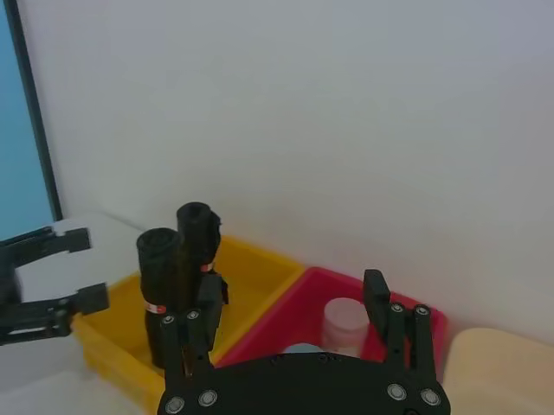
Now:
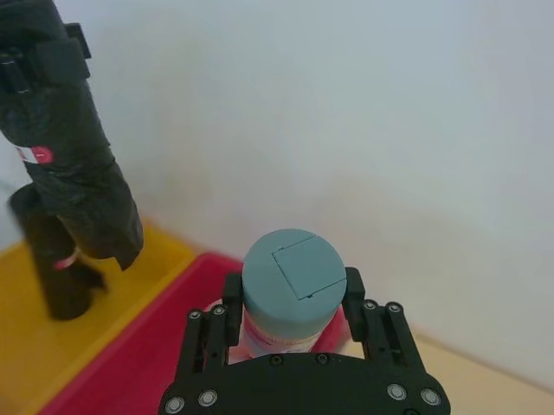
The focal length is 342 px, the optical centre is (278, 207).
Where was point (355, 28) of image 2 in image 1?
[447, 68]
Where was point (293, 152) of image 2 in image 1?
[395, 170]
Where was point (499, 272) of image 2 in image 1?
out of view
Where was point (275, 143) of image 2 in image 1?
[380, 163]
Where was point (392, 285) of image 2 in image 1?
[494, 283]
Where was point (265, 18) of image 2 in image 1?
[373, 69]
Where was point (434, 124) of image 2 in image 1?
[521, 133]
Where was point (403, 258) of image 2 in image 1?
[503, 254]
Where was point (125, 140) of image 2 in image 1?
[245, 175]
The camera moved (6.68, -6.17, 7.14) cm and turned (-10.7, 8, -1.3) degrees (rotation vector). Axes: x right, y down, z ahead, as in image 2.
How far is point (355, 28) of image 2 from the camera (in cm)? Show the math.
Same point in image 1: (447, 68)
Lens distortion: small
With the camera's turn undone = (447, 68) rotated by (10.7, -8, 1.3) degrees = (408, 2)
Disparity in x = 408 − 355 = 53 px
Pixels from centre = 408 − 278 = 130 px
Depth = (focal length × move right − pixels from centre × move ahead) ÷ disparity = (342 × 6.68 − 130 × 7.14) ÷ 53 = (2284.56 − 928.2) ÷ 53 = 1356.36 ÷ 53 = 25.6 cm
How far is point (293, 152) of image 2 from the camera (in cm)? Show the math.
Same point in image 1: (395, 170)
Lens distortion: small
With the camera's turn undone = (395, 170) rotated by (10.7, -8, 1.3) degrees = (348, 108)
Disparity in x = 348 − 293 = 55 px
Pixels from centre = 348 − 278 = 70 px
Depth = (focal length × move right − pixels from centre × move ahead) ÷ disparity = (342 × 6.68 − 70 × 7.14) ÷ 55 = (2284.56 − 499.8) ÷ 55 = 1784.76 ÷ 55 = 32.5 cm
